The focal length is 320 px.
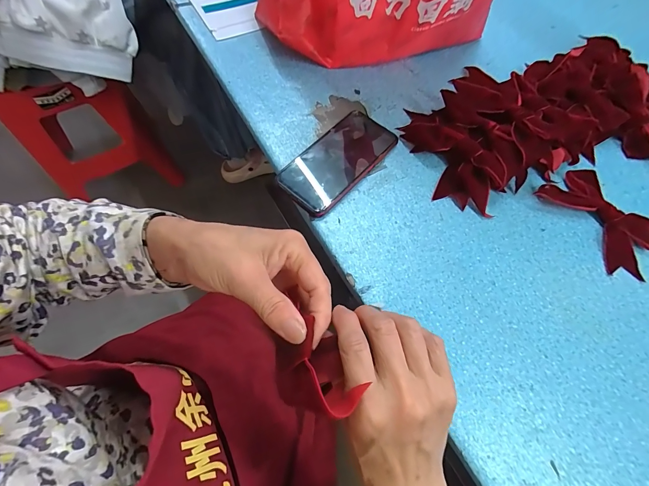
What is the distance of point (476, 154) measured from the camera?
0.376 m

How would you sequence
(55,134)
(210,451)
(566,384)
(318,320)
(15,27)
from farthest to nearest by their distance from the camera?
(55,134) → (15,27) → (566,384) → (210,451) → (318,320)

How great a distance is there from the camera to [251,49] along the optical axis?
0.477m

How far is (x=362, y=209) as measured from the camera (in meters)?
0.373

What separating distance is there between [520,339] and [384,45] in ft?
1.326

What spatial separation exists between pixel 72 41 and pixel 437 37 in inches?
25.38

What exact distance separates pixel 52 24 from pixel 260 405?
0.731 metres

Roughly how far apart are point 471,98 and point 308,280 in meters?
0.341

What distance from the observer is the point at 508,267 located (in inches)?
13.77

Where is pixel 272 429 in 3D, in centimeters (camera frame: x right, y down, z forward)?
(-5.8, 21.0, 35.9)

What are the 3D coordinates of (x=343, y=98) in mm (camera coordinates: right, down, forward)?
(26, -202, 447)

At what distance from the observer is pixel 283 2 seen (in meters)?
0.436

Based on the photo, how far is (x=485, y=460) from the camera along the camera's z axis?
272mm

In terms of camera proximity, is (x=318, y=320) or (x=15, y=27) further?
(x=15, y=27)

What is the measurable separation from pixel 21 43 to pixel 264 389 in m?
0.720

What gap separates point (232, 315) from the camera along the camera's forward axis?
48.6 centimetres

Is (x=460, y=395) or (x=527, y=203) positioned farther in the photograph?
(x=527, y=203)

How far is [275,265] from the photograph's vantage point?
221 mm

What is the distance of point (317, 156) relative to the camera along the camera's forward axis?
38.8 centimetres

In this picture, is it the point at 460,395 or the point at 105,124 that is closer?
the point at 460,395

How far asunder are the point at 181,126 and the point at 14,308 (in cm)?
108.5

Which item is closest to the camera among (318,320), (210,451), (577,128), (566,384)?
(318,320)

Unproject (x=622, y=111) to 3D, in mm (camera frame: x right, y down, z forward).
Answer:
(383, -170, 413)
